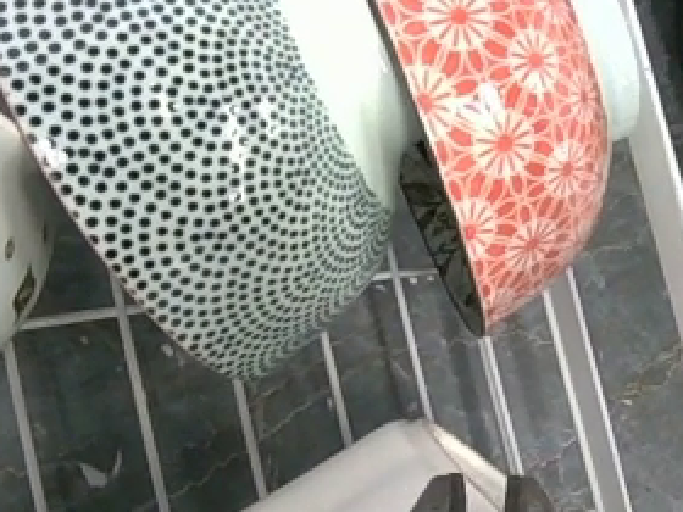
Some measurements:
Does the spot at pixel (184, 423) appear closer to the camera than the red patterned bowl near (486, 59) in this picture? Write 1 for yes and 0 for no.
0

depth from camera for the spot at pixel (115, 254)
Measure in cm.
17.4

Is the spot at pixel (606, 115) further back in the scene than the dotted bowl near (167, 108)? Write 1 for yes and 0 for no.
1

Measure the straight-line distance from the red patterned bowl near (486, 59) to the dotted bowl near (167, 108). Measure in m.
0.064

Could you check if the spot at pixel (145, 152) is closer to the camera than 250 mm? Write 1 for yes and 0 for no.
1

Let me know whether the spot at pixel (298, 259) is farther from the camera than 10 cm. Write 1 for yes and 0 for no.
1

